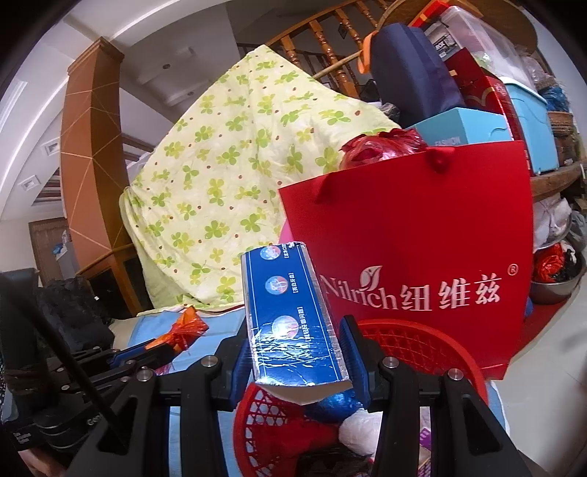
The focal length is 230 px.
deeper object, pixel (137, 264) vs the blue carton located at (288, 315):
Pixel (137, 264)
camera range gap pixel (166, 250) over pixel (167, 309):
16.3 cm
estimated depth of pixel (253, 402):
20.6 cm
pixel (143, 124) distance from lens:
245.7 cm
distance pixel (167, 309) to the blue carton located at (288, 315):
98.9 cm
